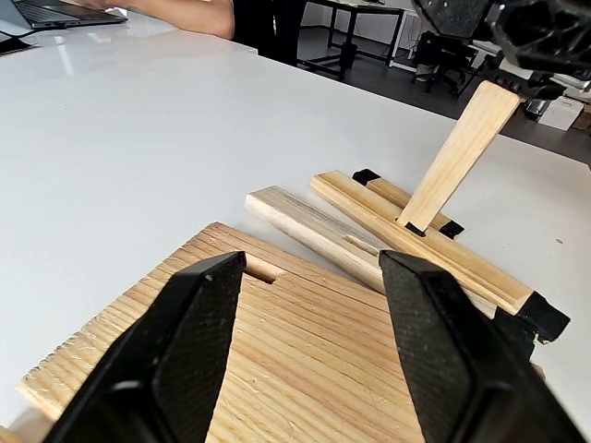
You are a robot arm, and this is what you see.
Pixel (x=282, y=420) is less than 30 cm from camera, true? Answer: yep
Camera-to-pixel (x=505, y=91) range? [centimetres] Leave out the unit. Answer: 16.9
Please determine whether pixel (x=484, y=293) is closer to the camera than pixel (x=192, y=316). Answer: nope
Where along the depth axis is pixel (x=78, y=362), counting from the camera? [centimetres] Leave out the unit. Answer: 13.2
